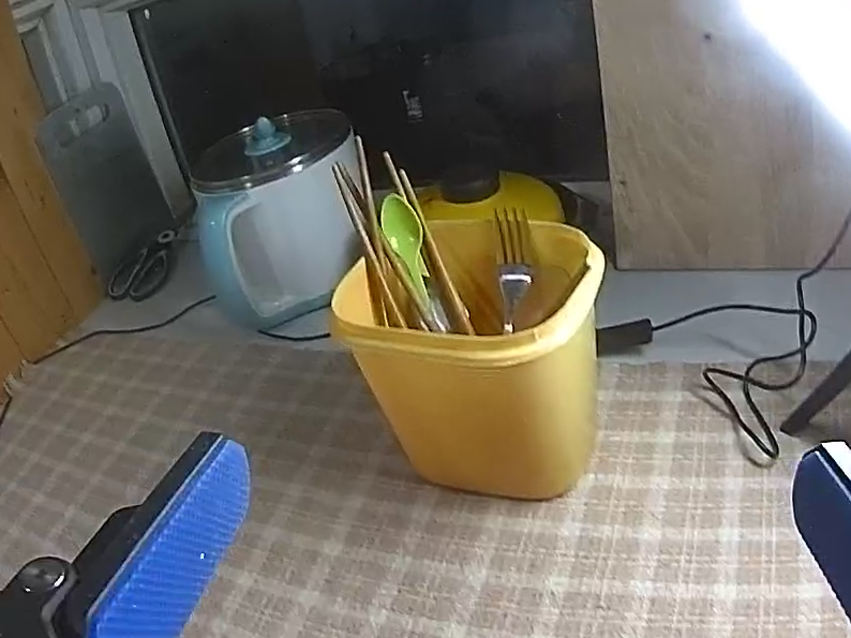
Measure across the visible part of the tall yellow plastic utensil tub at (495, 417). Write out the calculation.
Real size ≈ 13.3 cm
Edges: (353, 352), (596, 363)
Apparent size = √((596 - 353)² + (363 - 352)²) = 243 px
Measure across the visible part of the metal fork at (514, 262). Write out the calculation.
Real size ≈ 6.2 cm
Edges: (513, 209), (515, 310)
Apparent size = √((515 - 513)² + (310 - 209)²) = 101 px
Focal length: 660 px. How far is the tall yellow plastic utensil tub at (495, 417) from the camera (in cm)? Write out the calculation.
Distance from the camera = focal length · real size / apparent size = 660 · 13.3 / 243 = 36.1 cm
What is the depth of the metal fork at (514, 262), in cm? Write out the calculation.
Distance from the camera = focal length · real size / apparent size = 660 · 6.2 / 101 = 40.5 cm
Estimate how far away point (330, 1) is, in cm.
65.6
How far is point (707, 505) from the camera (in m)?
0.362
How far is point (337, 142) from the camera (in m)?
0.578
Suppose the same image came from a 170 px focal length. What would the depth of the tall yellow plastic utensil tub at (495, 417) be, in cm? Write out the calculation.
Distance from the camera = focal length · real size / apparent size = 170 · 13.3 / 243 = 9.3 cm
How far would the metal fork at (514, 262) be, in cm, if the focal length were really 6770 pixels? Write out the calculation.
Distance from the camera = focal length · real size / apparent size = 6770 · 6.2 / 101 = 415.6 cm
